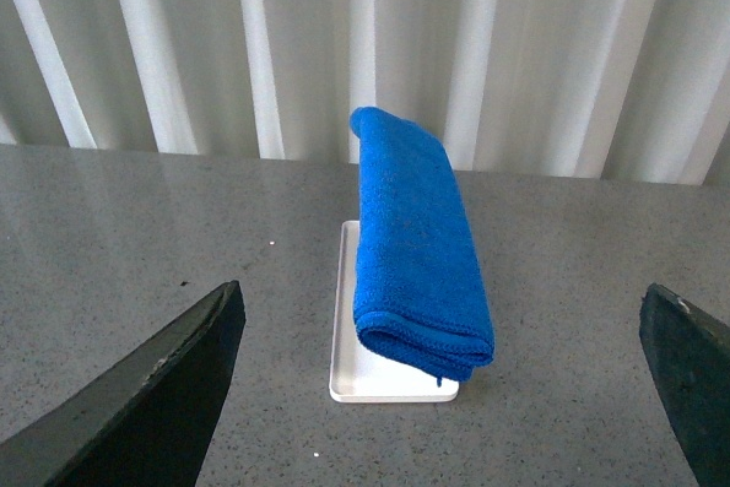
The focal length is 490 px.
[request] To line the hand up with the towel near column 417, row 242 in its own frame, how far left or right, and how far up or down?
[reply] Shift 1.0 cm to the right and 14.0 cm down.
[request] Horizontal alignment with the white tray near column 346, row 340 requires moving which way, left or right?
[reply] The white tray near column 346, row 340? left.
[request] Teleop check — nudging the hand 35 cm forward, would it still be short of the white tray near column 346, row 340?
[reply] No
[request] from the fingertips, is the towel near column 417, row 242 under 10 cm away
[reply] No
